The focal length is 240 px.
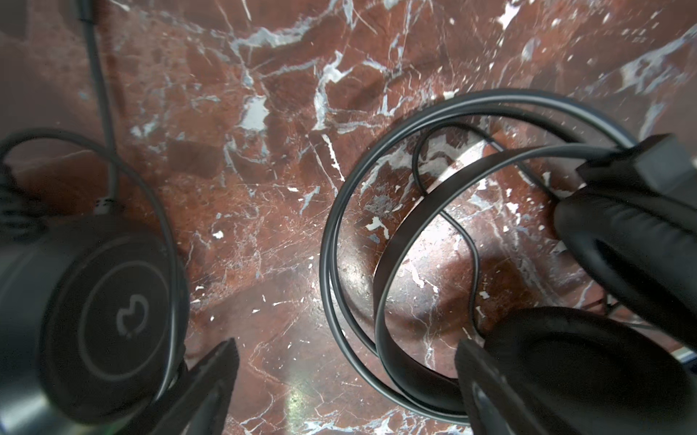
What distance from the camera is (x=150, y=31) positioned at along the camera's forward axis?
0.133 m

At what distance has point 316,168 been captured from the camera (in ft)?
0.520

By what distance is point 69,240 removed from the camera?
0.105 m

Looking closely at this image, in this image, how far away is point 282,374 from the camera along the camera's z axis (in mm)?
204

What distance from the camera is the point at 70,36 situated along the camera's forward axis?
131 millimetres

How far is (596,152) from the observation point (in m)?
0.119

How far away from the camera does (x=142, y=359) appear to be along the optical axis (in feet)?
0.412

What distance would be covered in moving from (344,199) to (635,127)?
0.203 meters

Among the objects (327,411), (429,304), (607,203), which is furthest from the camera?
(327,411)

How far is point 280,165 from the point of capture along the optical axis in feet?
0.513

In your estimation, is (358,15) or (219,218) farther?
(219,218)

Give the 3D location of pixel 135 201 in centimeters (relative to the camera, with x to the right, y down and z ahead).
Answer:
(-13.6, -0.9, 15.8)

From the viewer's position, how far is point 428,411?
0.498 feet

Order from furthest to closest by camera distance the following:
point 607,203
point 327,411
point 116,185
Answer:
point 327,411 > point 116,185 > point 607,203

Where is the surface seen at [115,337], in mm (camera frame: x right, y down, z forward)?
(-108, 53, 113)

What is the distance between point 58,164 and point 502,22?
277mm

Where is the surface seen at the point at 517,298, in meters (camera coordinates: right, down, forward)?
(0.137, 0.061, 0.196)

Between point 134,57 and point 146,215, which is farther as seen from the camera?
point 146,215

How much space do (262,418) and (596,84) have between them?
34.4 centimetres

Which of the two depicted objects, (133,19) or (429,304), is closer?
(133,19)

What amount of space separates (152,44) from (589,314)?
32.0 cm

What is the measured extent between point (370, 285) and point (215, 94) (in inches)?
6.12

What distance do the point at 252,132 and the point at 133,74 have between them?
0.069 meters
